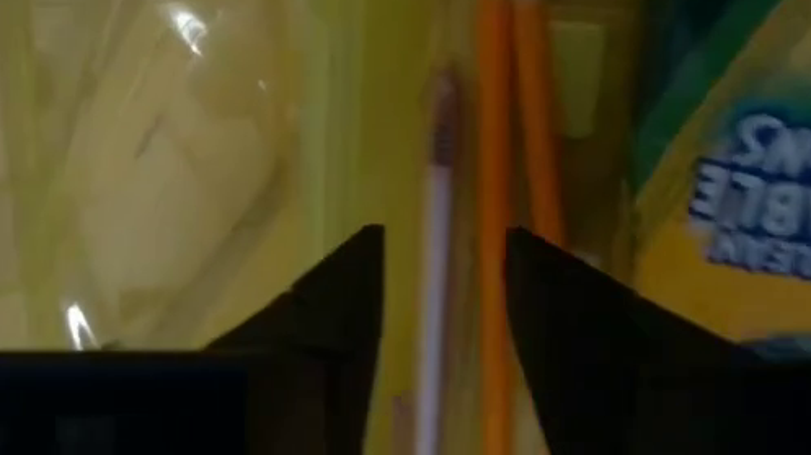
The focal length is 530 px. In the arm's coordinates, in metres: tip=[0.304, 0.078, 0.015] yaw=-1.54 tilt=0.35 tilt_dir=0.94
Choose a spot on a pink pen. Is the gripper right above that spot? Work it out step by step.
Pink pen: at (439, 196)
Spot straight below the gripper: (470, 233)
Error right in the picture ≈ -0.008 m
Error up in the picture ≈ 0.009 m
Picture right, in the arm's axes = (cos(yaw), sin(yaw)) = (cos(-1.54), sin(-1.54)) = (0.031, -1.000)
Picture up, in the arm's axes = (-sin(yaw), cos(yaw)) = (1.000, 0.031)
Move = error right × picture right + error up × picture up = -0.008 × (0.031, -1.000) + 0.009 × (1.000, 0.031) = (0.009, 0.008) m
New position = tip + move = (0.304, 0.078) + (0.009, 0.008) = (0.313, 0.086) m
Distance to move = √(0.009² + 0.008²) = 0.012 m
Lined up (within 0.02 m)? 0.012 < 0.02, so yes
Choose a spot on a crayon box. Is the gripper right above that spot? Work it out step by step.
Crayon box: at (793, 145)
Spot straight below the gripper: (470, 233)
Error right in the picture ≈ 0.058 m
Error up in the picture ≈ 0.025 m
Picture right, in the arm's axes = (cos(yaw), sin(yaw)) = (cos(-1.54), sin(-1.54)) = (0.031, -1.000)
Picture up, in the arm's axes = (-sin(yaw), cos(yaw)) = (1.000, 0.031)
Move = error right × picture right + error up × picture up = 0.058 × (0.031, -1.000) + 0.025 × (1.000, 0.031) = (0.027, -0.057) m
New position = tip + move = (0.304, 0.078) + (0.027, -0.057) = (0.331, 0.021) m
Distance to move = √(0.027² + (-0.057)²) = 0.063 m
Lined up (within 0.02 m)? 0.063 ≥ 0.02, so no
